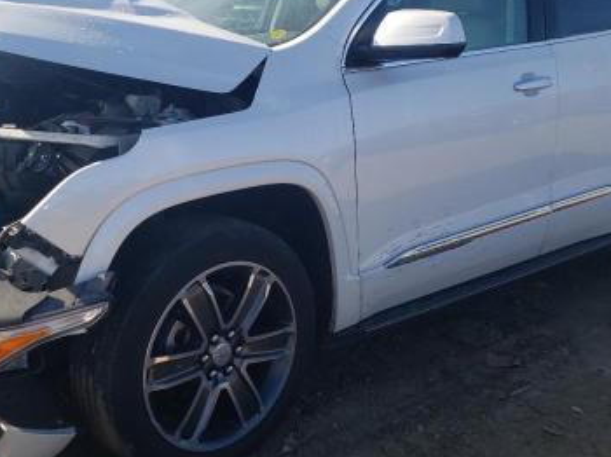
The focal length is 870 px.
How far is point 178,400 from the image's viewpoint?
3.16m

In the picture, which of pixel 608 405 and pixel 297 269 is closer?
pixel 297 269

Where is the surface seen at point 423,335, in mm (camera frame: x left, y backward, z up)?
(-584, -4398, -534)

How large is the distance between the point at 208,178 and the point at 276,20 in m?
0.99

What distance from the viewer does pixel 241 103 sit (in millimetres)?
3006

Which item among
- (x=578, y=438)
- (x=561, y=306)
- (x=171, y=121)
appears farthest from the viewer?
(x=561, y=306)

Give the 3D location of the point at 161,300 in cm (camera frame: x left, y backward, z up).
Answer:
(46, -277, -23)

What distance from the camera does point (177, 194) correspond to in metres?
2.77

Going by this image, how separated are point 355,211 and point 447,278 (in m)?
0.71

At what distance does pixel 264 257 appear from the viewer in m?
3.05

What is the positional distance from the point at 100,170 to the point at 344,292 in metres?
1.16

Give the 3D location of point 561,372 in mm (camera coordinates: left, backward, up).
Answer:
(-1165, -4068, -657)

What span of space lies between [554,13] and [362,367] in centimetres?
190

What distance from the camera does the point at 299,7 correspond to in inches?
138

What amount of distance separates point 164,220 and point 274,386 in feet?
2.61

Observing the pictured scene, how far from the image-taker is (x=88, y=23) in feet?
9.28

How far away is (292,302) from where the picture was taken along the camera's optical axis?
3189mm

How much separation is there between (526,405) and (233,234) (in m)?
1.59

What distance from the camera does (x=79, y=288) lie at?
2569 millimetres

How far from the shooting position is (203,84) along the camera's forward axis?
113 inches

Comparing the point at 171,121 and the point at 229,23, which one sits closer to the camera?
the point at 171,121

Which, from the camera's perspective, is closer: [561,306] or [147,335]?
[147,335]

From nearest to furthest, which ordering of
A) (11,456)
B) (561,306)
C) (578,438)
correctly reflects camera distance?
(11,456)
(578,438)
(561,306)
